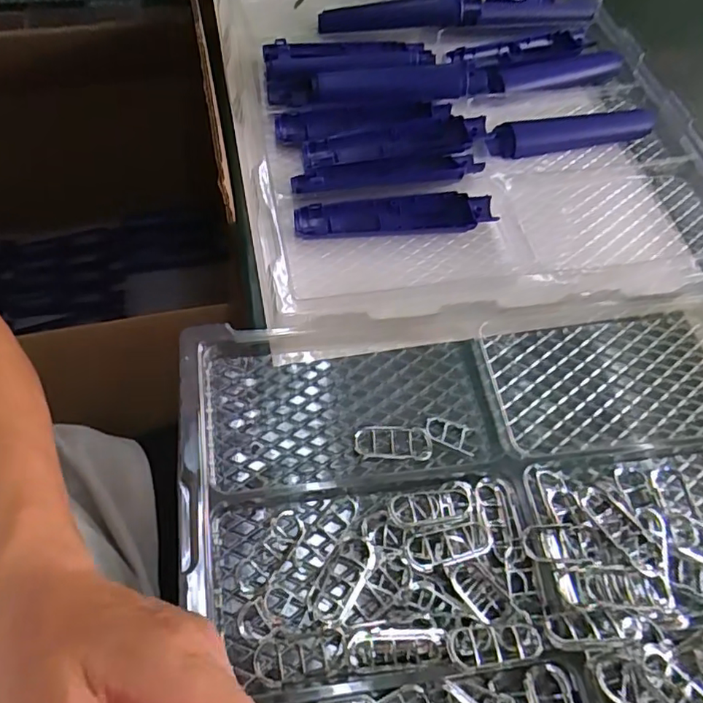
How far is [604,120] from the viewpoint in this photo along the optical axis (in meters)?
0.56

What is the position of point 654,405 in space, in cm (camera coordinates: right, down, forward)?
(22.0, 3.6, 44.1)

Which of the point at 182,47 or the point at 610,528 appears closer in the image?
the point at 610,528

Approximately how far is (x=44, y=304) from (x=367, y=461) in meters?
0.68

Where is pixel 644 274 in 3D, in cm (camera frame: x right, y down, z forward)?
(23.1, -6.4, 46.7)

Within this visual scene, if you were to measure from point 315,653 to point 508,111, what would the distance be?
0.49 m

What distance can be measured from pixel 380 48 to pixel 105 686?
21.78 inches

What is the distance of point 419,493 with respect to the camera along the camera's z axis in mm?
379

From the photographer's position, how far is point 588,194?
0.52 m

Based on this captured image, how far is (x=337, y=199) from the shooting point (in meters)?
0.47

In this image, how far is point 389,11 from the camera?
1.863 ft

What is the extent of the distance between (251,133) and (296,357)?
236mm

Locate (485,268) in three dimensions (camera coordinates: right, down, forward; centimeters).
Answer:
(10.7, -7.0, 46.3)

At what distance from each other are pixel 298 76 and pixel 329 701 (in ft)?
1.57

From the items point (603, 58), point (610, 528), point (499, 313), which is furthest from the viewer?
point (603, 58)

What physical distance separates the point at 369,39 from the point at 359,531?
0.48m

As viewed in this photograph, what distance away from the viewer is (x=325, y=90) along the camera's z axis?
0.50 metres

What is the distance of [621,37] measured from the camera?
2.010 feet

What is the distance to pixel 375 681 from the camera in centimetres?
32.5

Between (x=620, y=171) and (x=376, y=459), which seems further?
(x=620, y=171)

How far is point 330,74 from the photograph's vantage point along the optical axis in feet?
1.65

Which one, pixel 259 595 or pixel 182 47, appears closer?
pixel 259 595

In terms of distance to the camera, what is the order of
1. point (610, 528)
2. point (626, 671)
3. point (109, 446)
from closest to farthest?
point (626, 671) → point (610, 528) → point (109, 446)
